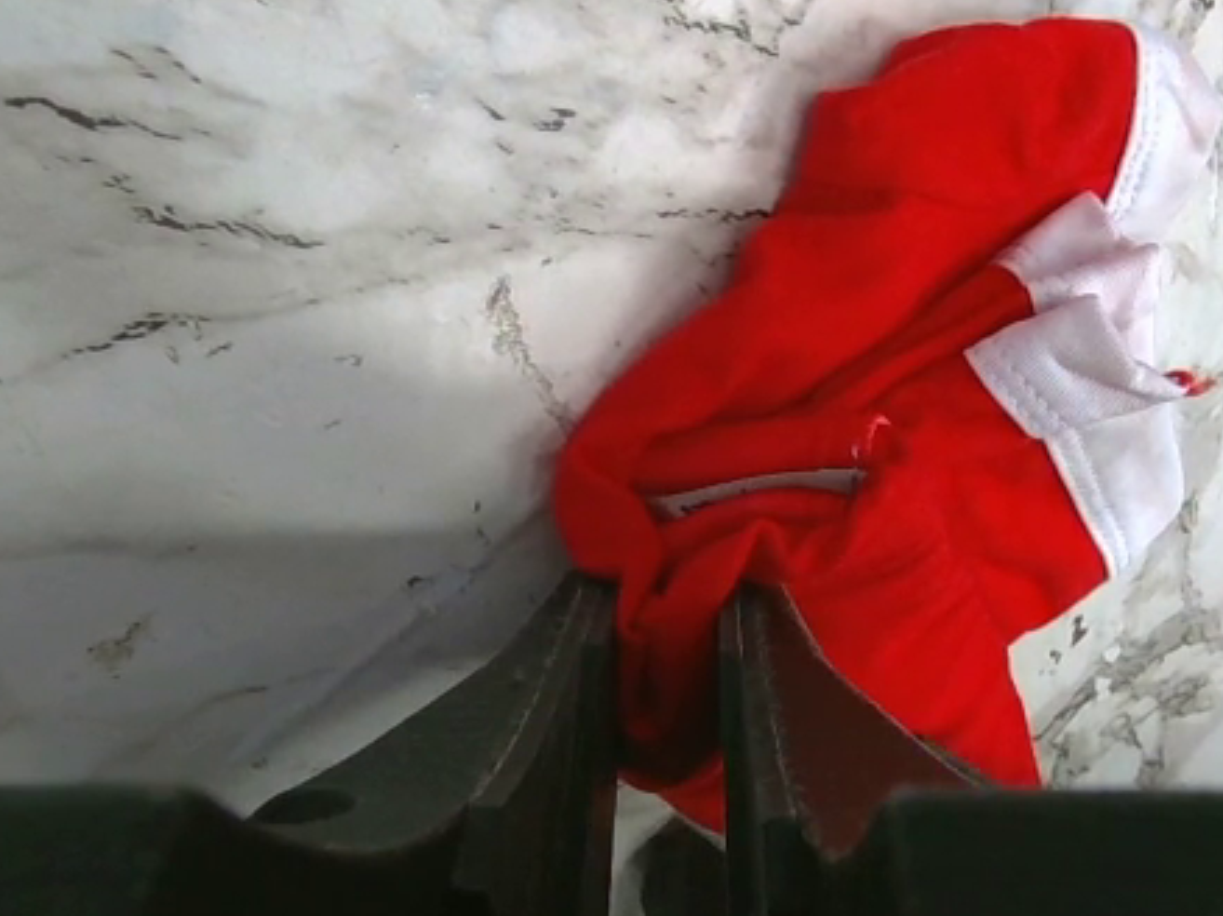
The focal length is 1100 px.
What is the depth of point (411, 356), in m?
0.126
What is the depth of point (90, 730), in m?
0.118
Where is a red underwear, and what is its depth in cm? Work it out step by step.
Location: (908, 406)
Edges: (693, 818), (1107, 23)
Size in the image = √((1107 − 693)² + (818 − 23)²) = 896 px
Actual size ≈ 12.7 cm
Depth = focal length × actual size / size in the image = 1100 × 12.7 / 896 = 15.6 cm
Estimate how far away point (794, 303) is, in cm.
14.1
